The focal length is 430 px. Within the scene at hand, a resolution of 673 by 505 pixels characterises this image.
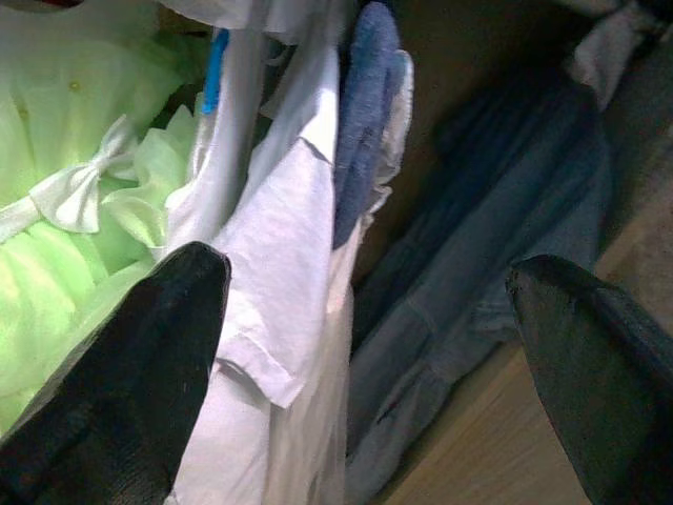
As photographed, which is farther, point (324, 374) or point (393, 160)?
point (324, 374)

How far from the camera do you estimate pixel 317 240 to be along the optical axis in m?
0.248

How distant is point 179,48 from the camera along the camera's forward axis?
443mm

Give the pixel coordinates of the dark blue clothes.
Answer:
(494, 264)

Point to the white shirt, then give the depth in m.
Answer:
[285, 264], 0.256 m

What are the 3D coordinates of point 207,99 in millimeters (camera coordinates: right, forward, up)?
(-86, 279, 99)

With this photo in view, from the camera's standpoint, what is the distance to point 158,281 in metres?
0.073

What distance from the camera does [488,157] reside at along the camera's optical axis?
42.9 centimetres

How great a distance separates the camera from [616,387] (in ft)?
0.212

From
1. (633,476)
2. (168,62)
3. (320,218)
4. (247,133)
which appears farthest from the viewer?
(168,62)

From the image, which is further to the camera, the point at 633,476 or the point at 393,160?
the point at 393,160

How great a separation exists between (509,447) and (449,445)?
0.317ft

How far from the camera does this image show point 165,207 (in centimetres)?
30.9

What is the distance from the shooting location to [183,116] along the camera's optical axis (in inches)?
13.77

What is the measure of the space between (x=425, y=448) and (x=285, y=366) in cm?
24.6

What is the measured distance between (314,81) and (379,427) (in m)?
0.388

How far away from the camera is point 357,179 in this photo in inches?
9.87

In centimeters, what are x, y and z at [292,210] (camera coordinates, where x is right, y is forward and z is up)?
(-2.5, 23.8, 2.1)

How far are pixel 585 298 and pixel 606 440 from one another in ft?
0.076
